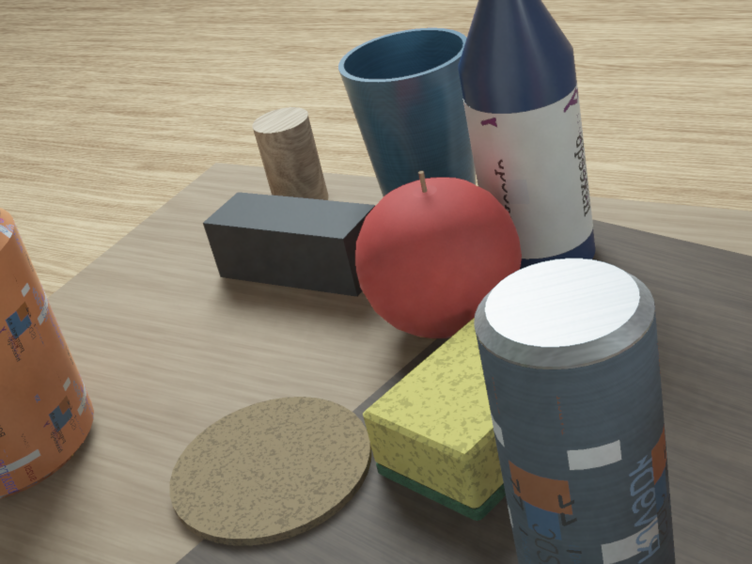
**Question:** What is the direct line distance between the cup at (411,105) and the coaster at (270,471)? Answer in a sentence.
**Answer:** The distance is about 21.0cm.

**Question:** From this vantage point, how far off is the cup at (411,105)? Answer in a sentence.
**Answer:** The depth is 58.5cm.

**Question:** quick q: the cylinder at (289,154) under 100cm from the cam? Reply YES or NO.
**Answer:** YES

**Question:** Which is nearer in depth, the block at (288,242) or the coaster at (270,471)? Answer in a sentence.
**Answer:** The coaster is nearer the lens.

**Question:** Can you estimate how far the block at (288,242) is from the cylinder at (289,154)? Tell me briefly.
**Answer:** Best guess: 8.8cm.

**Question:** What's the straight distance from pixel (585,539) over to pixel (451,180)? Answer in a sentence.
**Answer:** It comes to 23.5cm.

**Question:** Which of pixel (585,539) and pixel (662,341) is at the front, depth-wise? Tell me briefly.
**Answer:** Looks like pixel (585,539).

